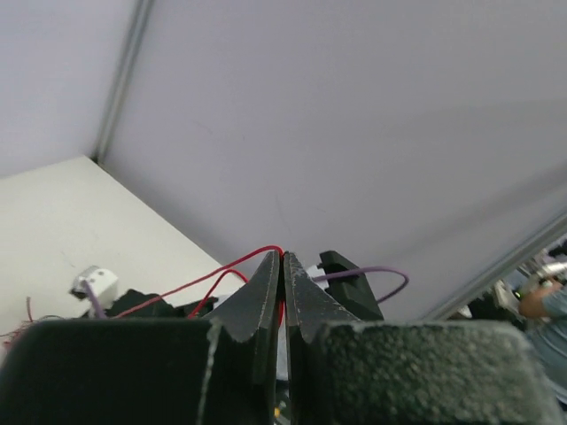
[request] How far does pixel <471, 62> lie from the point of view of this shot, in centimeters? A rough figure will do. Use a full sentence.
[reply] Measured from the camera, pixel <471, 62> is 65 centimeters away.
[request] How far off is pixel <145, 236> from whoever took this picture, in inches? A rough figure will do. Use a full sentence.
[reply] Pixel <145, 236> sits 36 inches from the camera.
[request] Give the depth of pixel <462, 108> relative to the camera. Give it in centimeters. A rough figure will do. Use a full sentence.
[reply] Seen from the camera, pixel <462, 108> lies at a depth of 68 centimeters.
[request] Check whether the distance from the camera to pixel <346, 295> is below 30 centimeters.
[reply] no
